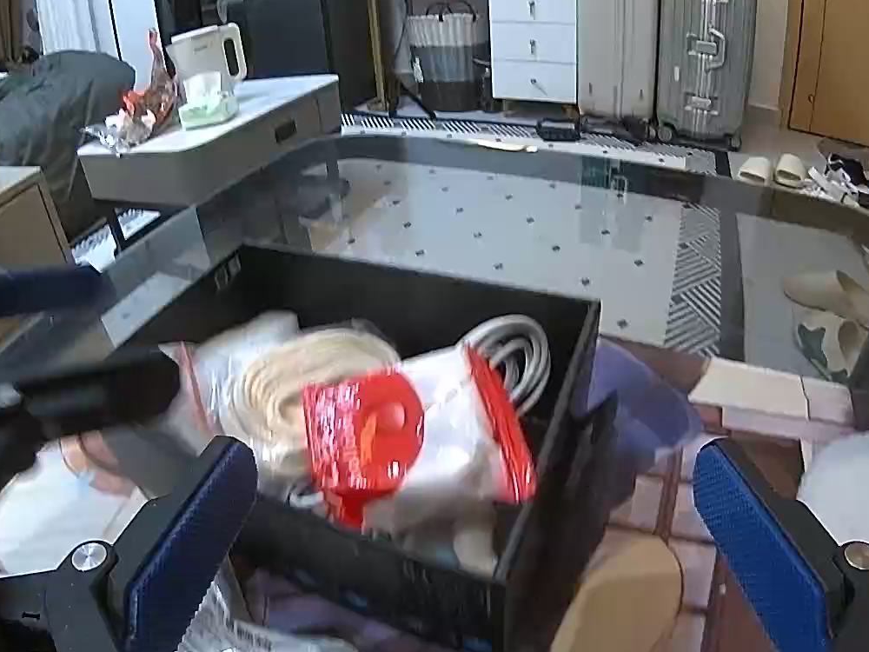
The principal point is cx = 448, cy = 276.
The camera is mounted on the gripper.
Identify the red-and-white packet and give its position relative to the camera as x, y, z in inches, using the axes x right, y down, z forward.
-0.6, 1.6, 5.7
